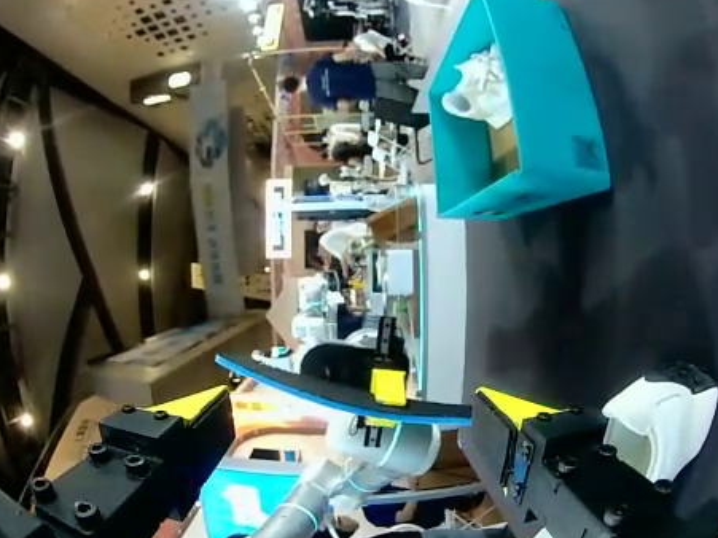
Estimate how far from the lens pixel (174, 252) is. Approximately 6.67 metres
distance camera pixel (182, 272) Approximately 6.93 metres
closest to cam between pixel (363, 236) and pixel (530, 139)? Pixel (530, 139)
Is pixel (174, 534) further away from the camera than pixel (459, 253)? Write 1 for yes and 0 for no. 1
Estimate how far from the lens pixel (316, 315) is. Approximately 1.73 metres
